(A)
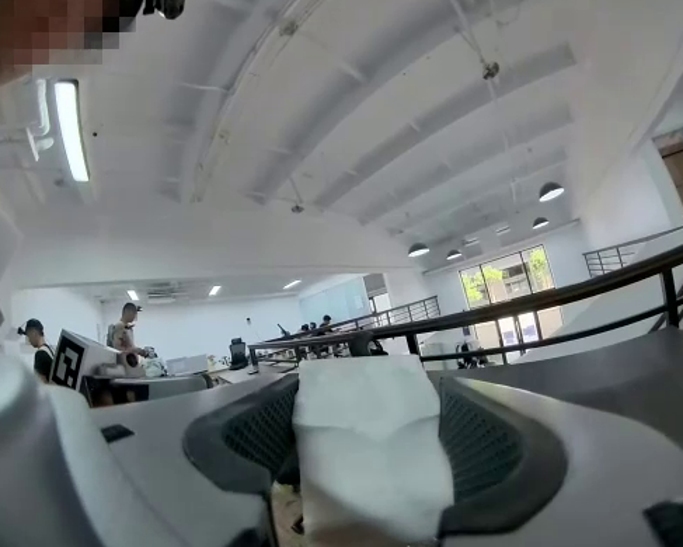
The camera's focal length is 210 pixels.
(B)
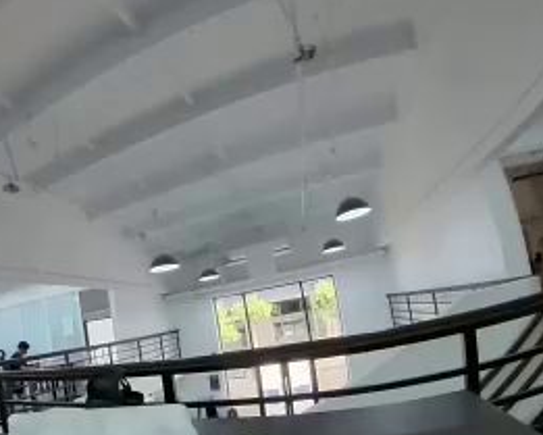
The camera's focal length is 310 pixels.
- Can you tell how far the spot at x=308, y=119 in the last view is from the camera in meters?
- 5.11m
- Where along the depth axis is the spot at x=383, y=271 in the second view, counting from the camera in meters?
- 8.02m
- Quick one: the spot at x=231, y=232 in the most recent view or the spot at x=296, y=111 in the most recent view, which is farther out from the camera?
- the spot at x=231, y=232 in the most recent view
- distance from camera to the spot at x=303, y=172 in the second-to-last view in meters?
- 3.81m
